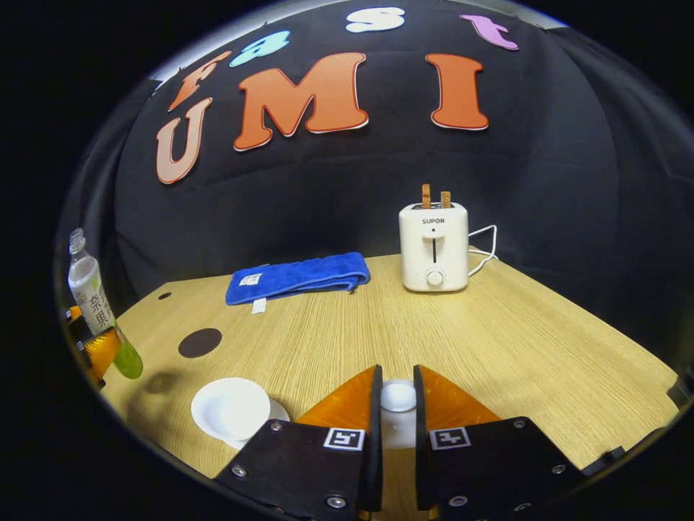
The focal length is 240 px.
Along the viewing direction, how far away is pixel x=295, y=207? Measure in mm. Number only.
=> 606
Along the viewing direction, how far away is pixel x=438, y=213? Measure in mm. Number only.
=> 360
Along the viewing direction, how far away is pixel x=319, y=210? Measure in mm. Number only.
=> 607
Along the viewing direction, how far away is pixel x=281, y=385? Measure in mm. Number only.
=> 231
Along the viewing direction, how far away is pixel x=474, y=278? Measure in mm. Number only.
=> 436
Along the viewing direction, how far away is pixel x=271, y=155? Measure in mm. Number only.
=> 546
